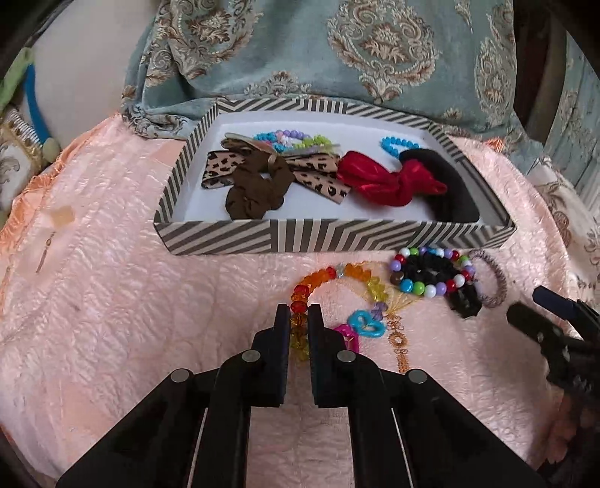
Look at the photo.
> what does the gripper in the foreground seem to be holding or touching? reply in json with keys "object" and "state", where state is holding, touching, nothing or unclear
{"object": "orange and yellow beaded bracelet", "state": "unclear"}
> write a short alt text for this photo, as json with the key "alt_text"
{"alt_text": "a black gripper reaching toward colorful beaded jewelry on a pink bedspread, with a tray of hair accessories behind"}
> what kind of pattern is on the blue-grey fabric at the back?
ornate floral damask-style motifs
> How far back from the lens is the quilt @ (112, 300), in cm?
12.1
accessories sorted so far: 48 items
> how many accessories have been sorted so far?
48 items have been sorted so far.
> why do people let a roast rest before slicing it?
resting helps the meat hold on to its juices so less runs out when you cut it.
